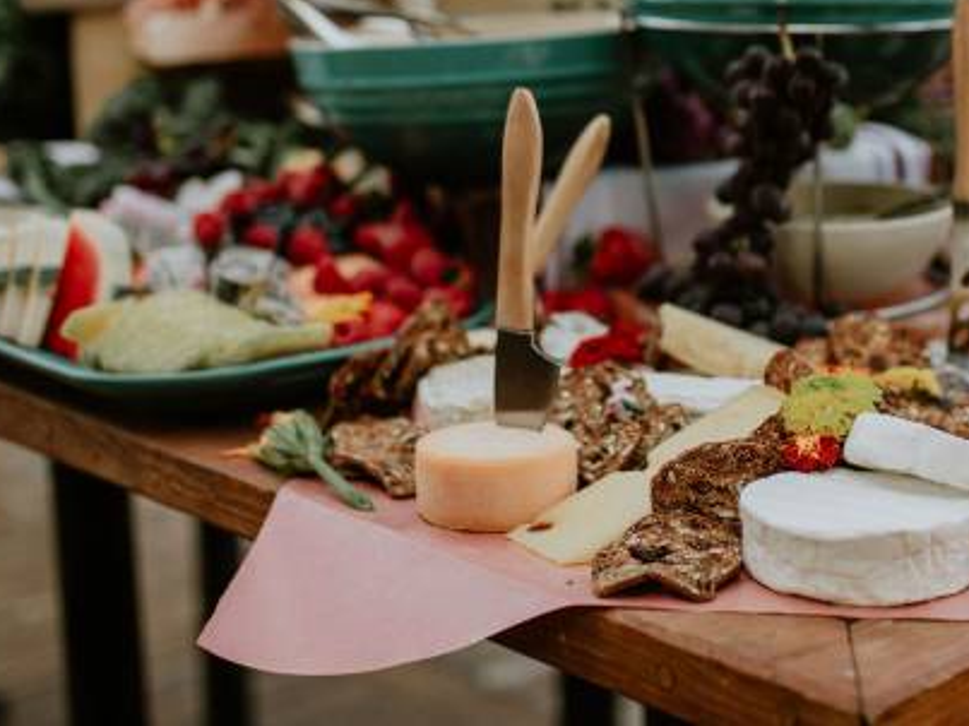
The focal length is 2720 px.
What distance is the green ceramic platter near 164,390 from the camera at? Tell me briefly.
Roughly 5.3 ft.
What distance is pixel 688,539 from the camera at? Tell me briefly.
Roughly 4.5 ft.
What distance is the white rind cheese near 859,537 from the camera at? Tell me briefly.
Roughly 4.3 ft.
What distance is the block of cheese near 633,486 from the camera at? Tell me briefly.
Roughly 4.7 ft.
What distance is pixel 15,407 from the camera at? Tell me briefly.
Roughly 5.7 ft.
